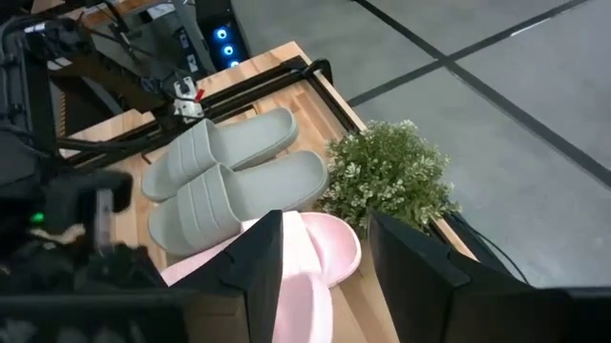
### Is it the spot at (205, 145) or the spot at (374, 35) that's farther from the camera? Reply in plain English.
The spot at (374, 35) is deeper.

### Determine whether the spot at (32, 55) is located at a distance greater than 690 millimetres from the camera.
nope

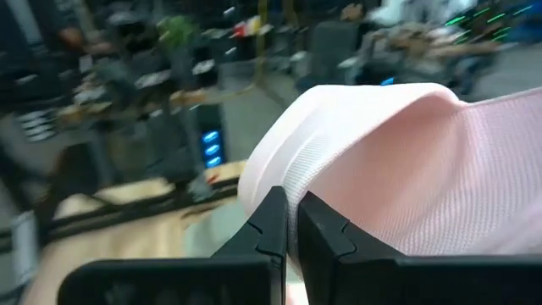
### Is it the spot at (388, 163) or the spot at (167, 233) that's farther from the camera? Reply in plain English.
The spot at (167, 233) is deeper.

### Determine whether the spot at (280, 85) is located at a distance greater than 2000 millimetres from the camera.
yep

